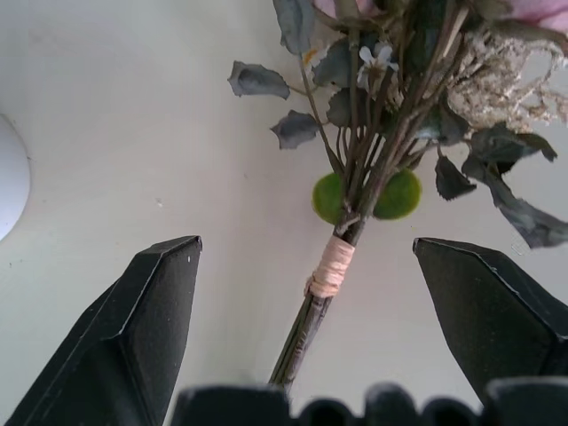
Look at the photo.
real distance the point at <43, 223> to the tan binding seen at <330, 265> - 0.141 m
the tan binding seen at <330, 265> depth from viewpoint - 0.147 m
lens-to-point at <456, 351> distance - 0.083 m
the point at <461, 348> depth - 0.082 m
nearer of the point at <543, 216> and the point at <247, 312> - The point at <543, 216>
